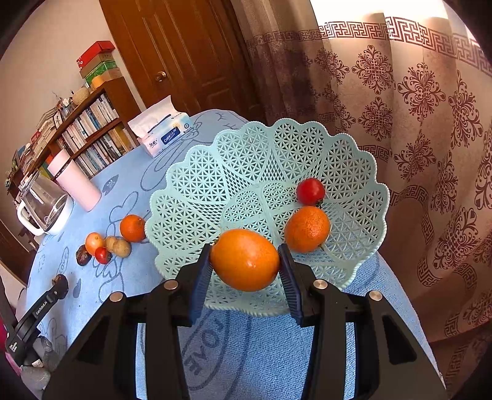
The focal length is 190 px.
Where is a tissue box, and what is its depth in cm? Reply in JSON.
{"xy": [164, 135], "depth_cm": 38.6}
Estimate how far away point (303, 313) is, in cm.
6.2
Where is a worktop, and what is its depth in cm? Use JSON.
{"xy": [252, 354], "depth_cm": 10.7}
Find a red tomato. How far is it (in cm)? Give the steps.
Pixel: (311, 191)
Edge pixels: (295, 192), (325, 192)
Apparent size = 325 - 295 = 30 px
Physical size ≈ 3.0 cm
Depth = focal length · physical size / apparent size = 190 · 3.0 / 30 = 19.0 cm
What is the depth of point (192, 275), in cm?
8.4
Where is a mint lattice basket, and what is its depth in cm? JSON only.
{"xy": [246, 154], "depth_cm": 24.0}
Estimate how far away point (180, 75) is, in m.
0.978
